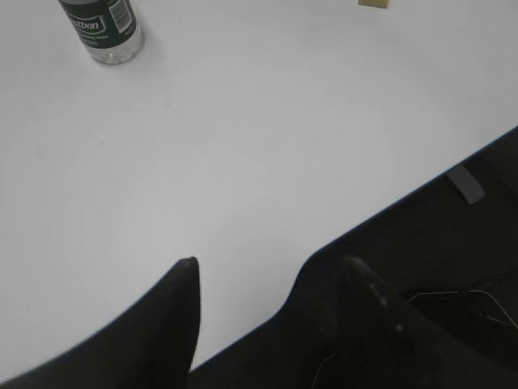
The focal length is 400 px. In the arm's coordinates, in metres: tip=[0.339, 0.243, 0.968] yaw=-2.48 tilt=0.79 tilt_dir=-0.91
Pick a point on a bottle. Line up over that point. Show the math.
Bottle: pixel (107, 27)
Where the gripper would land: (259, 353)
Offset right in the image ≈ -0.144 m
Offset up in the image ≈ 0.258 m
Image right, in the arm's axes = (cos(yaw), sin(yaw)) = (cos(-2.48), sin(-2.48)) = (-0.789, -0.614)
Image up, in the arm's axes = (-sin(yaw), cos(yaw)) = (0.614, -0.789)
Move = offset right × image right + offset up × image up = -0.144 × (-0.789, -0.614) + 0.258 × (0.614, -0.789) = (0.272, -0.115) m
New position = tip + move = (0.339, 0.243) + (0.272, -0.115) = (0.611, 0.128) m
Distance to move = √(0.272² + (-0.115)²) = 0.295 m
Lined up already (within 0.02 m)? 0.295 ≥ 0.02, so no
